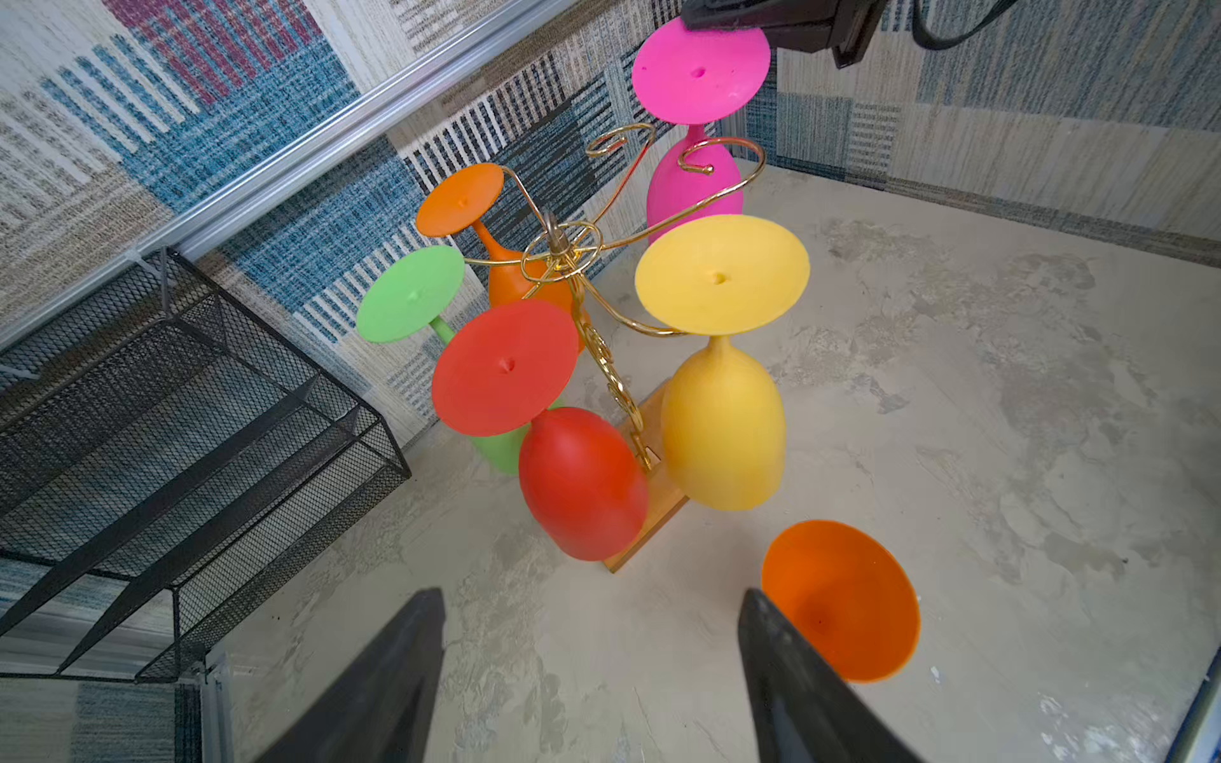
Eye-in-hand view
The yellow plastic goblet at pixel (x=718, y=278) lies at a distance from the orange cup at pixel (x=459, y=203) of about 0.21 meters.
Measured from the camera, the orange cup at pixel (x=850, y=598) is 0.30 meters away.
